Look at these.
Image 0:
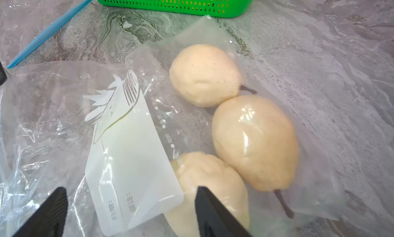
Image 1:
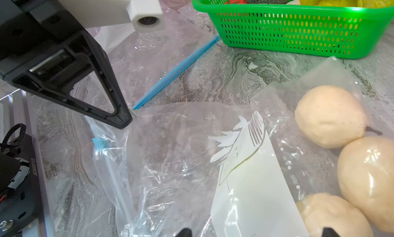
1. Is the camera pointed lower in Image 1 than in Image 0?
No
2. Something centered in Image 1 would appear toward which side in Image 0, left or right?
Left
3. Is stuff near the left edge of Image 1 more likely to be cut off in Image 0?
Yes
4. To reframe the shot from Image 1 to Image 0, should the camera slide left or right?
Right
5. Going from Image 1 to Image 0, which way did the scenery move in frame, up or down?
Up
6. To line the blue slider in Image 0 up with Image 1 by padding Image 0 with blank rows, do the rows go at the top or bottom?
Top
